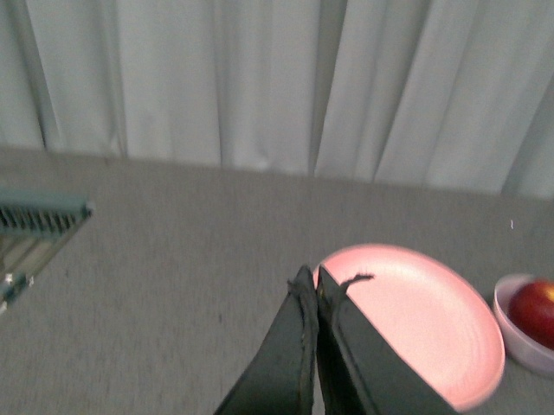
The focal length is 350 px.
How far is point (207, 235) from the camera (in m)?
0.553
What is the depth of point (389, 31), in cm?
57.8
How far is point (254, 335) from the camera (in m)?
0.403
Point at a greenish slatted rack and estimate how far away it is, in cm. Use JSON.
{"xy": [39, 220], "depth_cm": 60.7}
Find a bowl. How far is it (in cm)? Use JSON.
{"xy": [535, 356], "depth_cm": 37.6}
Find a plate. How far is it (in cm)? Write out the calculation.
Location: (426, 310)
Edge pixels: (371, 245), (494, 390)
Apparent size = √((494 - 371)² + (390 - 245)²) = 190 px
True size ≈ 22.2 cm
Distance = focal length · true size / apparent size = 350 · 22.2 / 190 = 40.9 cm
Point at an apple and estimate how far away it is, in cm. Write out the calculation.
Location: (531, 304)
Edge pixels: (531, 282), (531, 337)
Apparent size = 337 - 282 = 55 px
True size ≈ 6.5 cm
Distance = focal length · true size / apparent size = 350 · 6.5 / 55 = 41.4 cm
